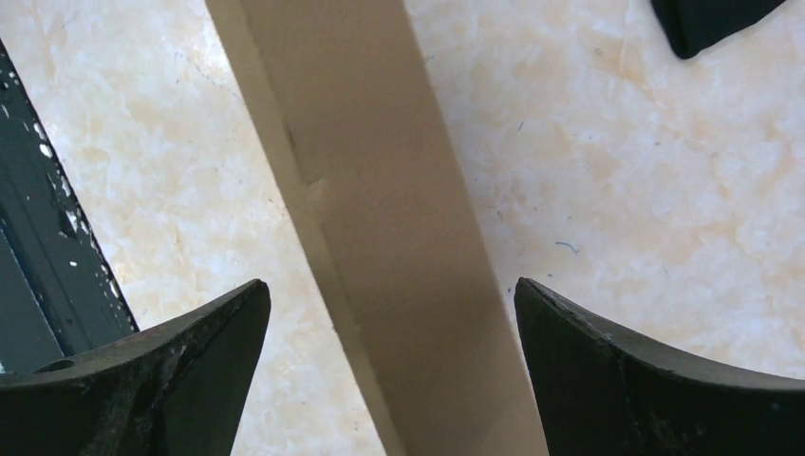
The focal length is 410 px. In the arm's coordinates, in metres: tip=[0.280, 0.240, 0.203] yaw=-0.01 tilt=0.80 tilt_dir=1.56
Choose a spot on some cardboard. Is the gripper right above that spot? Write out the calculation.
Cardboard: at (326, 57)
Where the gripper would land: (391, 287)
Gap right in the picture ≈ -0.021 m
Gap up in the picture ≈ 0.074 m
Picture right, in the arm's axes = (cos(yaw), sin(yaw)) = (cos(-0.01), sin(-0.01)) = (1.000, -0.010)
Picture up, in the arm's axes = (-sin(yaw), cos(yaw)) = (0.010, 1.000)
Move = gap right × picture right + gap up × picture up = -0.021 × (1.000, -0.010) + 0.074 × (0.010, 1.000) = (-0.020, 0.074) m
New position = tip + move = (0.280, 0.240) + (-0.020, 0.074) = (0.260, 0.314) m
Distance to move = √((-0.020)² + 0.074²) = 0.077 m
Lined up (within 0.02 m)? 0.077 ≥ 0.02, so no
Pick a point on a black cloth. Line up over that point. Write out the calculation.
Black cloth: at (700, 21)
Where the gripper would land: (391, 287)
Gap right in the picture ≈ 0.229 m
Gap up in the picture ≈ 0.169 m
Picture right, in the arm's axes = (cos(yaw), sin(yaw)) = (cos(-0.01), sin(-0.01)) = (1.000, -0.010)
Picture up, in the arm's axes = (-sin(yaw), cos(yaw)) = (0.010, 1.000)
Move = gap right × picture right + gap up × picture up = 0.229 × (1.000, -0.010) + 0.169 × (0.010, 1.000) = (0.231, 0.167) m
New position = tip + move = (0.280, 0.240) + (0.231, 0.167) = (0.511, 0.407) m
Distance to move = √(0.231² + 0.167²) = 0.285 m
Lined up to begin with (within 0.02 m)? 0.285 ≥ 0.02, so no
